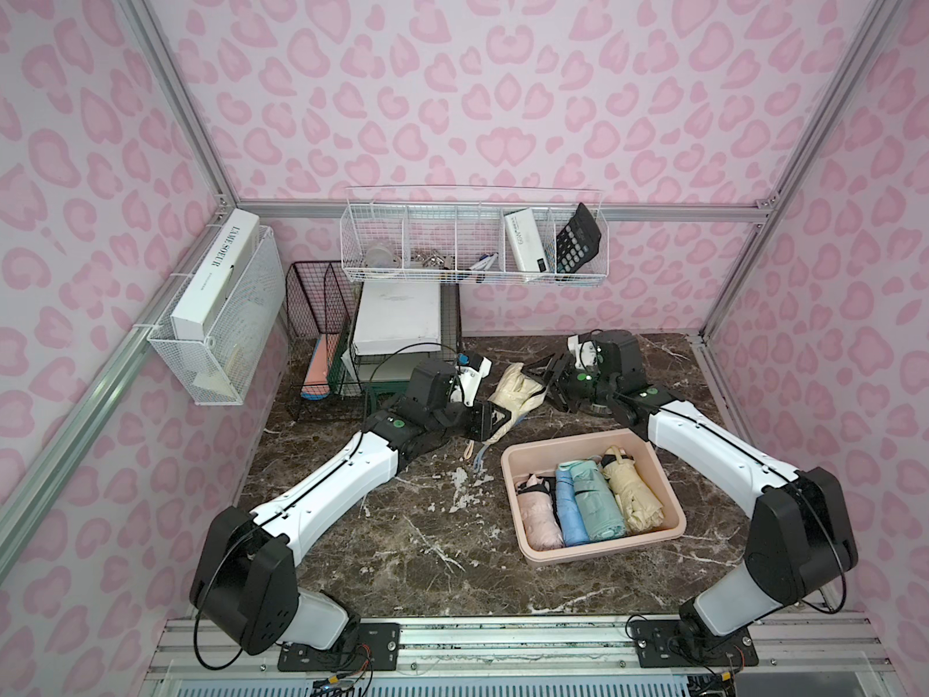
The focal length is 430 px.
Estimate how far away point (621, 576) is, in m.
0.825
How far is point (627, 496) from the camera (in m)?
0.808
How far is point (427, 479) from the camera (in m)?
0.956
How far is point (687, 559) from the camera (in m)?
0.844
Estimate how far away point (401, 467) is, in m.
0.594
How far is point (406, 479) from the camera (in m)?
0.956
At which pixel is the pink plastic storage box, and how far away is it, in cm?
(582, 493), 82.1 cm
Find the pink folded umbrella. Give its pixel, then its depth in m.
(543, 522), 0.816 m
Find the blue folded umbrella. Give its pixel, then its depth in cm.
(574, 532), 79.3 cm
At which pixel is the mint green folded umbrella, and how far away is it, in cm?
(601, 517), 76.8 cm
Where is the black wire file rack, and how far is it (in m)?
(335, 366), 1.076 m
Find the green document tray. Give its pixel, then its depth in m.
(396, 370), 0.626 m
